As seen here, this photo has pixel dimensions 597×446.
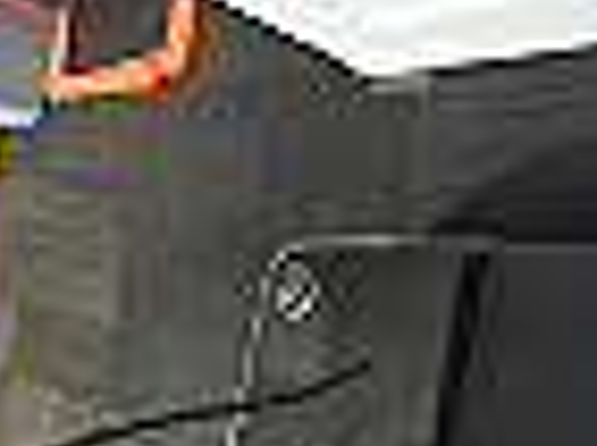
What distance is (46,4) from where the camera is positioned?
158.1cm

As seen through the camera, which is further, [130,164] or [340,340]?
[130,164]

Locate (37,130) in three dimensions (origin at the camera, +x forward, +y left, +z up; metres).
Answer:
(1.631, 0.604, 0.214)

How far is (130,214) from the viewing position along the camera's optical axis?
1.370 m

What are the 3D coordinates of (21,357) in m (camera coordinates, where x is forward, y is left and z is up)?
(1.513, 0.591, -0.289)

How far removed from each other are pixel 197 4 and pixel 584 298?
0.912 m

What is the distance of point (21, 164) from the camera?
1.649 metres

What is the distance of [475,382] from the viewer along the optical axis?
757 mm

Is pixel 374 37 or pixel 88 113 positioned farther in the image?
pixel 88 113

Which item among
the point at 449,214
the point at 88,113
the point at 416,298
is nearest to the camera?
the point at 416,298

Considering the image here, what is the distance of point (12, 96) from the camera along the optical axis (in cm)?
156.8

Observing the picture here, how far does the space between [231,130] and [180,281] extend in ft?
0.899

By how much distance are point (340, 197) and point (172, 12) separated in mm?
560

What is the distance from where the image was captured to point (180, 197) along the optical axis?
4.244ft

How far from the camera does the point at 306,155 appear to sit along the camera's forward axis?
3.745ft

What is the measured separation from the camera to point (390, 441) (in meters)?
0.745

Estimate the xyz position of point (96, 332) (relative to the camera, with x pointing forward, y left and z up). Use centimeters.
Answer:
(136.9, 38.4, -20.9)

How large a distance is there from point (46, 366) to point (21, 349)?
0.104 m

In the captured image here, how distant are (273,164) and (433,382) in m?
0.530

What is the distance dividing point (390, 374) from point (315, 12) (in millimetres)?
448

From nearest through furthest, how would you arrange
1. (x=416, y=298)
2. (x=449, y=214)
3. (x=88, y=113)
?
(x=416, y=298) → (x=449, y=214) → (x=88, y=113)

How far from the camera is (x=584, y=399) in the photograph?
0.698 metres

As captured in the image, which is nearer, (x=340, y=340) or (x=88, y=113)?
(x=340, y=340)
